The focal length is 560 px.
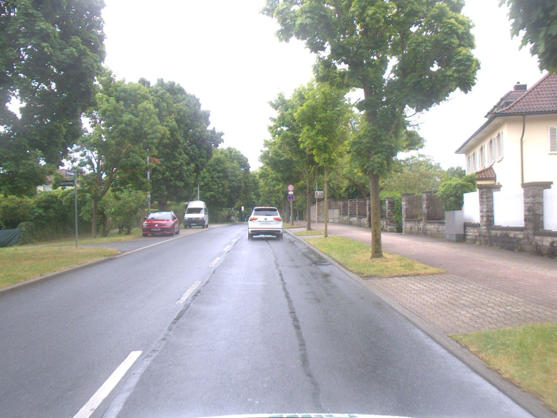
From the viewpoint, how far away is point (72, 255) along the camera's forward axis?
16993mm

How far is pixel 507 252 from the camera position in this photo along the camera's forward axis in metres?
14.5

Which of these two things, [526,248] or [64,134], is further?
[64,134]

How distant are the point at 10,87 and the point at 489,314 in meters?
13.7

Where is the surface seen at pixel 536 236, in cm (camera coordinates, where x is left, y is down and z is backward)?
(-710, 72, -1538)

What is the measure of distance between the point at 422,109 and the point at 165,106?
3101 centimetres

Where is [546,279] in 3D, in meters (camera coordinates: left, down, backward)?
(-4.88, 1.23, -10.19)

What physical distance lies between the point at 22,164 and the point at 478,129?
30.7 metres

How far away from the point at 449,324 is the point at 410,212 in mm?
22783

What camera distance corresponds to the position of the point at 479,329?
6.49 meters

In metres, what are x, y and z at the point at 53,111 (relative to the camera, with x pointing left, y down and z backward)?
(6.91, -2.84, -17.33)

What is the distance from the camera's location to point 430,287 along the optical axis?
10059mm

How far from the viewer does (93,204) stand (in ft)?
116

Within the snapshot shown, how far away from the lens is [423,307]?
8.05m

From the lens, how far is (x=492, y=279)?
10472mm

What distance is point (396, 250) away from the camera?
16599 mm

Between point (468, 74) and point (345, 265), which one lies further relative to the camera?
point (345, 265)

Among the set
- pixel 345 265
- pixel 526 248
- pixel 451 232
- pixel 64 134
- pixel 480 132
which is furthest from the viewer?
pixel 480 132

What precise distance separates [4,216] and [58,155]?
1635 cm

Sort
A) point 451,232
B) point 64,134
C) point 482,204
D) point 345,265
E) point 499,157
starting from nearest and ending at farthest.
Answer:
point 345,265, point 64,134, point 482,204, point 451,232, point 499,157

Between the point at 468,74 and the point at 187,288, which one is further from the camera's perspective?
the point at 468,74

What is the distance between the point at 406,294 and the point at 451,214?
12526mm

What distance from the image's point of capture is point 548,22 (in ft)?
14.9
